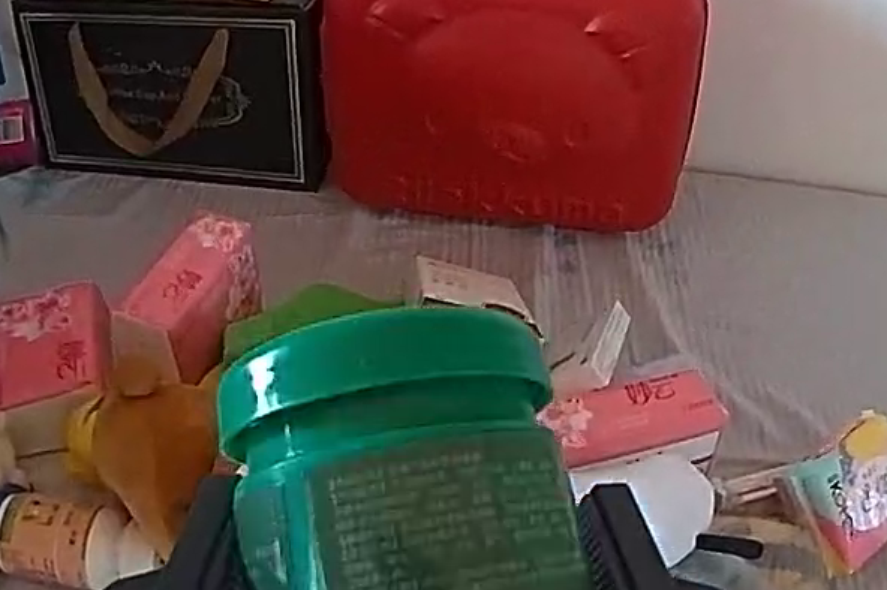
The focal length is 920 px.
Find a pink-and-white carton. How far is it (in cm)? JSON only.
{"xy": [173, 318], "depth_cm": 57.7}
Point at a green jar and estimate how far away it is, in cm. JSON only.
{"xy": [406, 521], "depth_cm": 8.8}
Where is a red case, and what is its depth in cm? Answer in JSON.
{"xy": [505, 75], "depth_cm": 67.9}
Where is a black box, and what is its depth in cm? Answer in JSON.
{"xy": [140, 75], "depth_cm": 77.7}
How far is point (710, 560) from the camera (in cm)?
41.4
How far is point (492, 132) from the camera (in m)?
0.707
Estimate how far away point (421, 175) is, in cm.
75.5
